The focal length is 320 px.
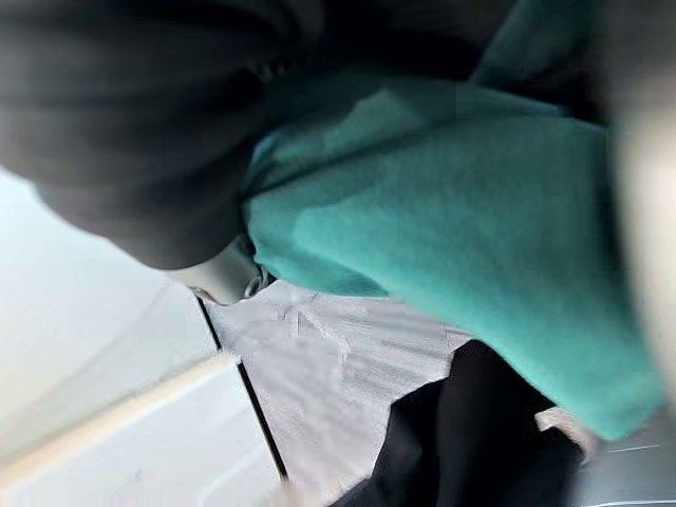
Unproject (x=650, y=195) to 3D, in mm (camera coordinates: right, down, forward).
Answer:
(64, -14, 63)

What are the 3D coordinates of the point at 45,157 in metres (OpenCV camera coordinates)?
(-0.056, -0.021, 0.062)

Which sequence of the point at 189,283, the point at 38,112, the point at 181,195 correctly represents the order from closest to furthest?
1. the point at 38,112
2. the point at 181,195
3. the point at 189,283

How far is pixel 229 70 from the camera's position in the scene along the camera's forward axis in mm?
64

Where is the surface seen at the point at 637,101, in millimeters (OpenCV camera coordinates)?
(64, -34, 65)

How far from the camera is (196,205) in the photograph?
0.08 meters

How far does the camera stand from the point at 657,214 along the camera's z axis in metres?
0.06

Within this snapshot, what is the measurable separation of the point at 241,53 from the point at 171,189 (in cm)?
3.3

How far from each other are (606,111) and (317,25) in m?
0.08

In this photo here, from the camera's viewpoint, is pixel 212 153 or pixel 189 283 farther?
pixel 189 283

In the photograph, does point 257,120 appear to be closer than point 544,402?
Yes

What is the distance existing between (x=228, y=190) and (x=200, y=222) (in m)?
0.01

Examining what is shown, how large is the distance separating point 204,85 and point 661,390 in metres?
0.16

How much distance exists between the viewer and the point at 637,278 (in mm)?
80

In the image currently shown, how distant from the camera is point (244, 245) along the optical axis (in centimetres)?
10.4

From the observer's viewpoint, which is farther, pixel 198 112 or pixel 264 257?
pixel 264 257

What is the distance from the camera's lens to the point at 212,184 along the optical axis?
0.262 ft

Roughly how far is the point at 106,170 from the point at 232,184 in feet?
0.09

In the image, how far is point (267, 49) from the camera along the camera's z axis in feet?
0.22

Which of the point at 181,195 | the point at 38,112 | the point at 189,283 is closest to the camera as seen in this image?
the point at 38,112

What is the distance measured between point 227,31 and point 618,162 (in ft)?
0.28

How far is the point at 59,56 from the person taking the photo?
48 millimetres

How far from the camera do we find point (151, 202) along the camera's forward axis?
0.07m
